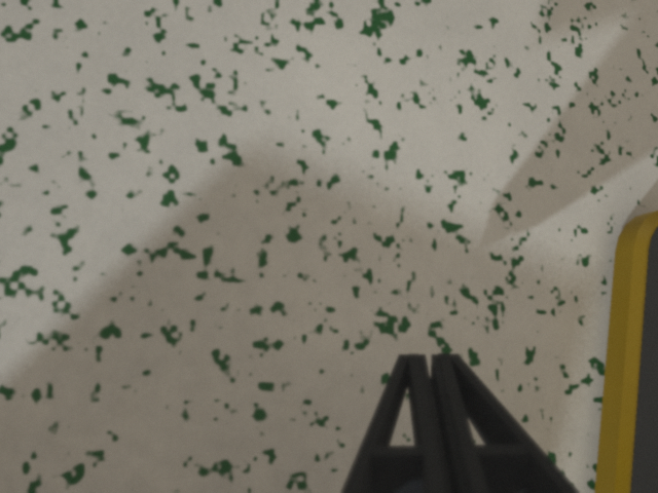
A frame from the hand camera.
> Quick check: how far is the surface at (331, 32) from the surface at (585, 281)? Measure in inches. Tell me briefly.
Straight line: 2.6 inches.
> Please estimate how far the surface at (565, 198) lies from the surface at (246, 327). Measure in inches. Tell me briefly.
Roughly 2.6 inches in a straight line.
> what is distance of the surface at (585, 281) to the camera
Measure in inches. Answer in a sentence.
It's roughly 4.6 inches from the lens.
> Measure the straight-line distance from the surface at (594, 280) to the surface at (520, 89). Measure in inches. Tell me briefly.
Around 1.6 inches.
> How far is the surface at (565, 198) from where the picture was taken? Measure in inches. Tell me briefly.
Approximately 4.7 inches.
